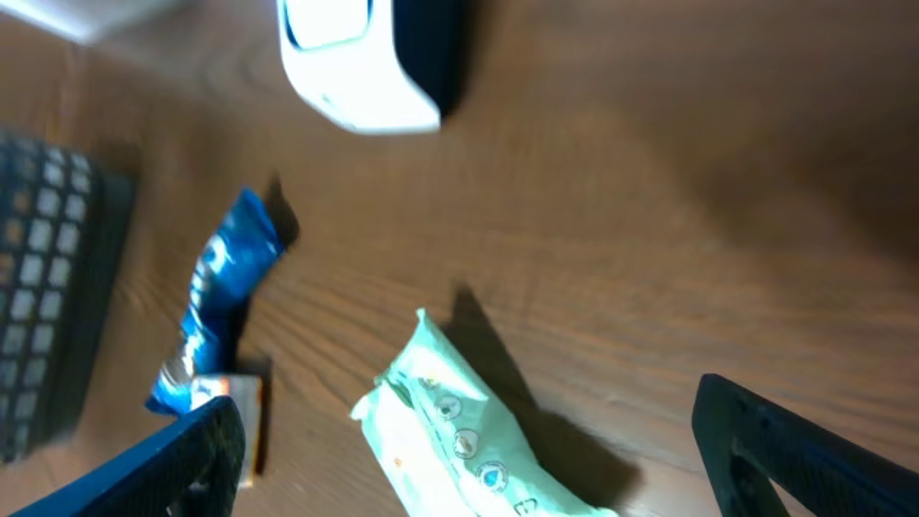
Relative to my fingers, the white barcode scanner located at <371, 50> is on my left.
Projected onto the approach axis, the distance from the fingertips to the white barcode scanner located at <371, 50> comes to 0.171 m.
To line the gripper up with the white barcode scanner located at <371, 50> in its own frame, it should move 0.041 m to the left and 0.068 m up.
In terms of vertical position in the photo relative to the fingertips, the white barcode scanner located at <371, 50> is further up.
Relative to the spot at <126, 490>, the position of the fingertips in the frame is higher.
